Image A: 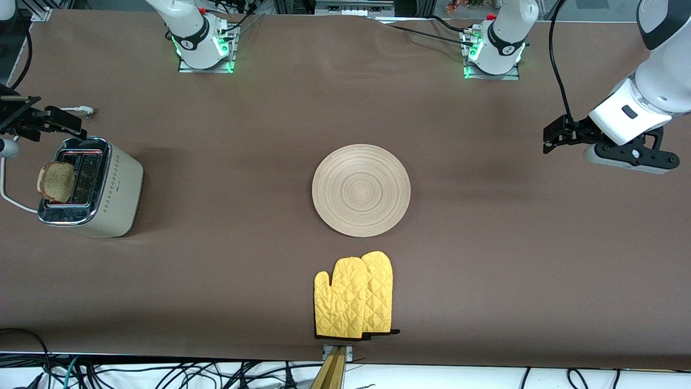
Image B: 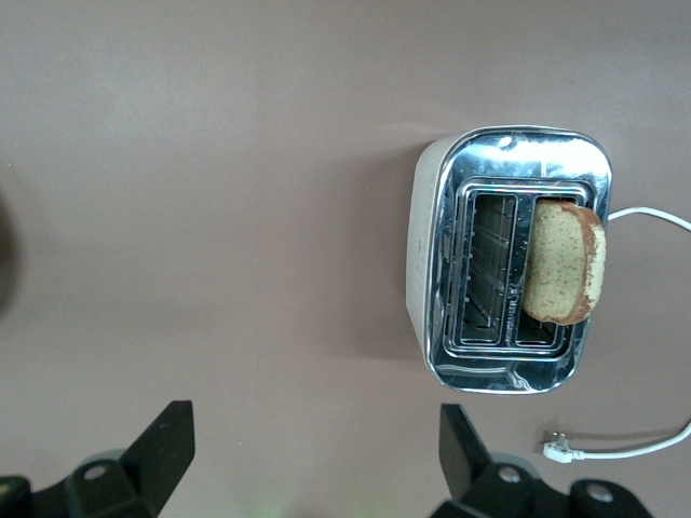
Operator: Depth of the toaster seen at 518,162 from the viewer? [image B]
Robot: 13.8 inches
